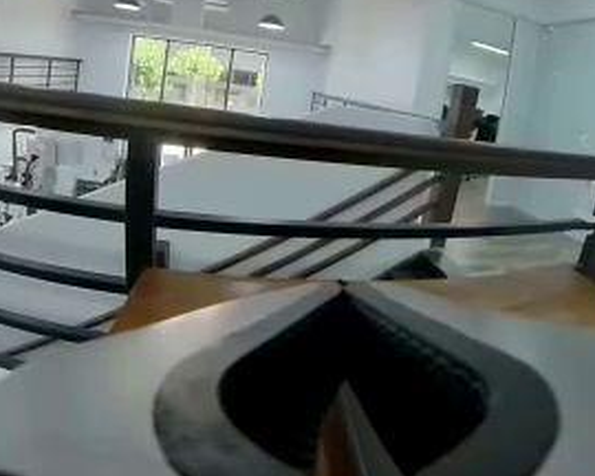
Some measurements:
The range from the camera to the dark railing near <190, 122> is 0.58 m.
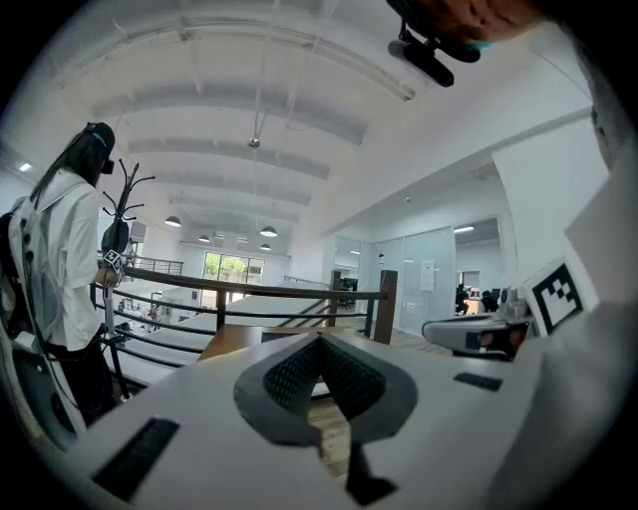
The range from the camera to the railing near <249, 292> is 1.10 m.
